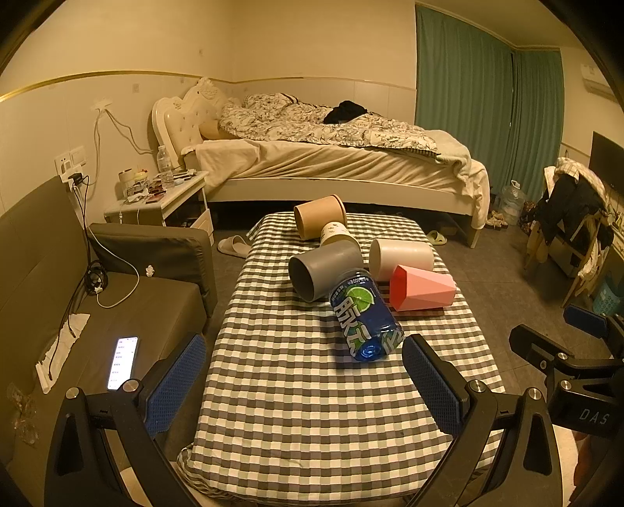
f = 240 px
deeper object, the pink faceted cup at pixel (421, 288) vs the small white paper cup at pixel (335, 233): small white paper cup
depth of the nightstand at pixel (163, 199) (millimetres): 851
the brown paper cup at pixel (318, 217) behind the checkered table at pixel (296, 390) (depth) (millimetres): 209
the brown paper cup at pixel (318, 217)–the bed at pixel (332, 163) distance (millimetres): 901
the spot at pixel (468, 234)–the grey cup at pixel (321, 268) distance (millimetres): 1625
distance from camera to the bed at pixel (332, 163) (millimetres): 1216
